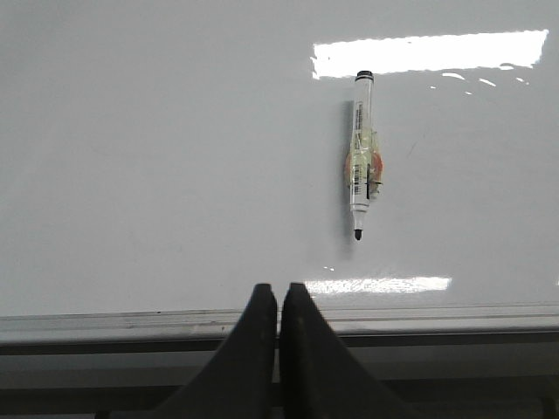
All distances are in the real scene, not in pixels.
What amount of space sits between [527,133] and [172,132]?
298mm

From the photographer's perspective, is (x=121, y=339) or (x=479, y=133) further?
(x=479, y=133)

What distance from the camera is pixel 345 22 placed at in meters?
0.40

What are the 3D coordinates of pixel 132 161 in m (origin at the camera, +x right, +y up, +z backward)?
(-0.121, 0.025, -0.354)

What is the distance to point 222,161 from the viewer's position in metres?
0.35

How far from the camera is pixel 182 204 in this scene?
0.34 m

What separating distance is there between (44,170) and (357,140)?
0.25 meters

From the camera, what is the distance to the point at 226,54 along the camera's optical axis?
1.267 feet

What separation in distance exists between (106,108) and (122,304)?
164mm

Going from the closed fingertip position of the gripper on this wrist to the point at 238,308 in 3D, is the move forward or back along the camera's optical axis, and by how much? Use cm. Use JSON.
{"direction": "forward", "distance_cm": 20.5}

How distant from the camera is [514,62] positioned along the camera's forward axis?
1.264 feet

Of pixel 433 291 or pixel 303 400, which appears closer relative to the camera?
pixel 303 400

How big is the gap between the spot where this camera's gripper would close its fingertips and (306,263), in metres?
0.22

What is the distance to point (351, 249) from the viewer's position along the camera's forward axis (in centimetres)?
33.5

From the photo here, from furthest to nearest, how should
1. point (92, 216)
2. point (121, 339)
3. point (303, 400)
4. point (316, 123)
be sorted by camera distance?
point (316, 123)
point (92, 216)
point (121, 339)
point (303, 400)

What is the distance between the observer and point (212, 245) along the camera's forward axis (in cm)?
33.4

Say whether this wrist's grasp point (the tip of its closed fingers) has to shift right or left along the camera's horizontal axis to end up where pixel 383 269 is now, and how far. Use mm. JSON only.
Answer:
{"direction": "right", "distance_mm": 80}

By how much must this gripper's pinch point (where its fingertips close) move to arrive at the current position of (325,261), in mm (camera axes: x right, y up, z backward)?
(35, -21, -216)

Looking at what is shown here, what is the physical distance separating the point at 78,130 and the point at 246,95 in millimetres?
144

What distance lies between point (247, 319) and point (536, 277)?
0.31 meters

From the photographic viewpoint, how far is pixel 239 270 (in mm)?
329

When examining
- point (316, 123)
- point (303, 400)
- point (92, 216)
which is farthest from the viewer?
point (316, 123)

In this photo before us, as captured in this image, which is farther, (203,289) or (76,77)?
(76,77)

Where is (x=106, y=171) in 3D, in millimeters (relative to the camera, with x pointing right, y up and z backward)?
(-140, 17, -351)

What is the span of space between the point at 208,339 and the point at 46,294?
12.5 cm

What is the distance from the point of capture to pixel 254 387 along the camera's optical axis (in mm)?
68

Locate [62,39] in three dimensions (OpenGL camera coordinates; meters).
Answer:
(-0.194, 0.136, -0.388)
